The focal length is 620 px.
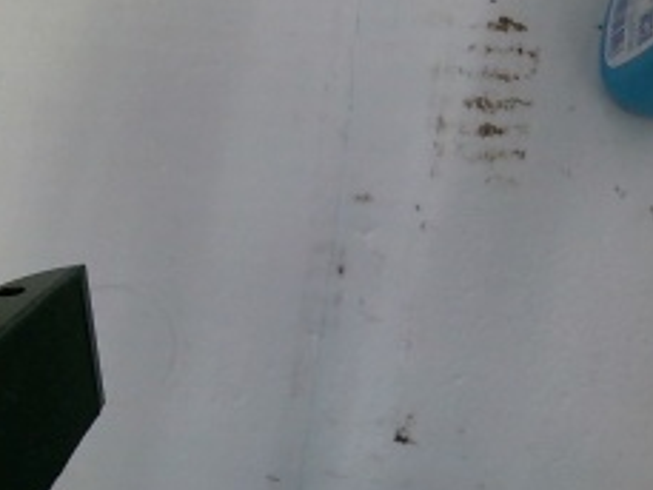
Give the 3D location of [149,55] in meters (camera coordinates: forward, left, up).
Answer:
(0.270, 0.076, 0.081)

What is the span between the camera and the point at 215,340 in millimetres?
264

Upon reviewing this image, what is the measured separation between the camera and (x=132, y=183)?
26.8 centimetres

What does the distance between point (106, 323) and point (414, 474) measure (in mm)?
147

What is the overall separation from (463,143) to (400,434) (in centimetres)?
12.6

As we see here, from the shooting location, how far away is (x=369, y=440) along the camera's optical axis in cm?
26.0

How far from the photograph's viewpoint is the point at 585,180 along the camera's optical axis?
0.261m

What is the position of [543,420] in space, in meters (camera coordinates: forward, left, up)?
(0.258, -0.092, -0.075)

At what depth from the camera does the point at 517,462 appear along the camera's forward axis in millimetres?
258

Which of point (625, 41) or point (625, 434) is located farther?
point (625, 434)

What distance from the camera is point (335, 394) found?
0.261 meters

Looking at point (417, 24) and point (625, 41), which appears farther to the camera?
point (417, 24)

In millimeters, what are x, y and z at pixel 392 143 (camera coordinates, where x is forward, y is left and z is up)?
(265, -28, 43)

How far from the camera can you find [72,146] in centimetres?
26.9

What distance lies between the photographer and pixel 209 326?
264mm

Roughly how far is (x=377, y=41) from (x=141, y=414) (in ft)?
0.620

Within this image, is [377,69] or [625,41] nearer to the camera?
[625,41]

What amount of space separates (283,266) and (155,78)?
0.098 meters

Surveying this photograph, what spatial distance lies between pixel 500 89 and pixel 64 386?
0.225 metres

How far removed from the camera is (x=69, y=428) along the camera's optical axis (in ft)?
0.295

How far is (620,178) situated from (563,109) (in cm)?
3.8
